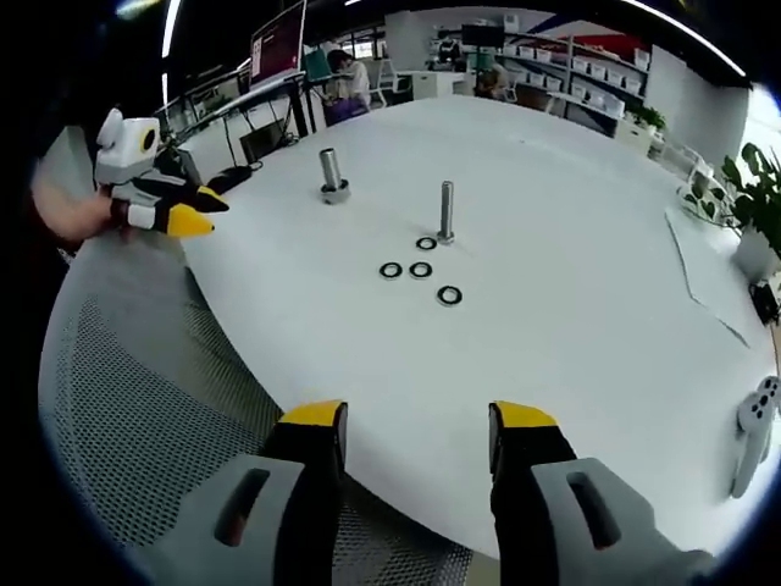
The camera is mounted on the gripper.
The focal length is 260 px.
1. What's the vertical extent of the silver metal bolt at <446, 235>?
The silver metal bolt at <446, 235> rises 58mm from the table.
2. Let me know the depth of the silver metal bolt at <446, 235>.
The distance between the lens and the silver metal bolt at <446, 235> is 235mm.
